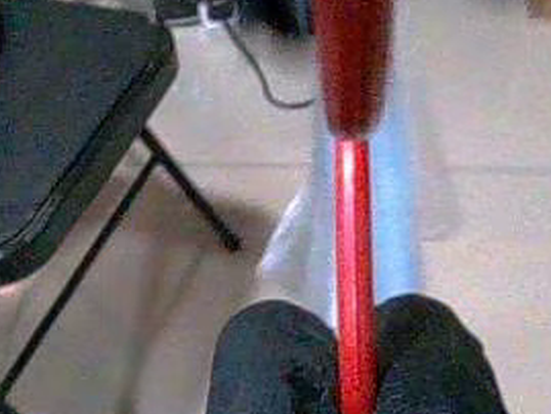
Relative to the camera, the folding chair located at column 46, row 89 sits at a depth of 86.5 cm.
In camera coordinates, point column 99, row 113 has a depth of 83.7 cm.
Between point column 224, row 234 and point column 72, row 285, the one lying at greater depth is point column 224, row 234.
